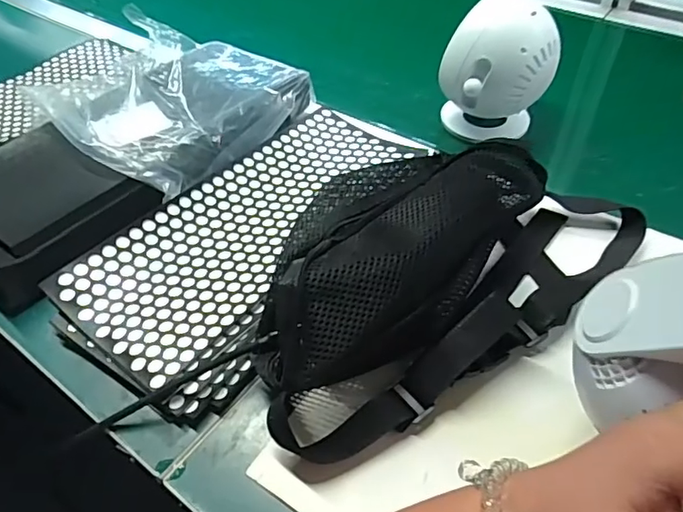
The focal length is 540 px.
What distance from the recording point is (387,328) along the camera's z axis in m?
0.331

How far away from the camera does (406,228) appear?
367mm

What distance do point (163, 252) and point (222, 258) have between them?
0.049 m

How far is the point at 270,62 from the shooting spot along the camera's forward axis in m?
0.600

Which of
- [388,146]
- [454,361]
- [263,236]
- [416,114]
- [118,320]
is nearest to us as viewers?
[454,361]

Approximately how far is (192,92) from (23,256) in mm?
214

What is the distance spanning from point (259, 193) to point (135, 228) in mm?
113

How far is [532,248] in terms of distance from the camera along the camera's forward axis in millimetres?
446

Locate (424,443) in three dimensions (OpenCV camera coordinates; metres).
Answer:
(0.052, 0.116, 0.333)

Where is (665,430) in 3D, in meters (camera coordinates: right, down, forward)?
(0.112, 0.060, 0.185)

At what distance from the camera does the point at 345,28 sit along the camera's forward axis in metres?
2.033

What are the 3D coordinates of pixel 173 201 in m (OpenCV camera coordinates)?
(-0.145, -0.047, 0.463)

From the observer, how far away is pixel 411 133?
575 millimetres

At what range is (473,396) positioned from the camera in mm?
359

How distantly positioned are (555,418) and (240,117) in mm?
379

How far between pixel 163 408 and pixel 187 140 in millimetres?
259

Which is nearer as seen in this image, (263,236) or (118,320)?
(118,320)

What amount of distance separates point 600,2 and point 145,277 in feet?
2.506

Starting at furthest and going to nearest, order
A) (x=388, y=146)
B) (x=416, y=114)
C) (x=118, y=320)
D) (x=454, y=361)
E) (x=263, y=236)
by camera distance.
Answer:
(x=416, y=114) > (x=388, y=146) > (x=263, y=236) > (x=118, y=320) > (x=454, y=361)

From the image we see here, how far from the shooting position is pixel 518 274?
428 millimetres

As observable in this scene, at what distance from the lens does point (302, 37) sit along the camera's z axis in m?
2.182

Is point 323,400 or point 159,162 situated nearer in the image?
point 323,400

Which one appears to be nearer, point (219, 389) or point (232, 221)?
point (219, 389)
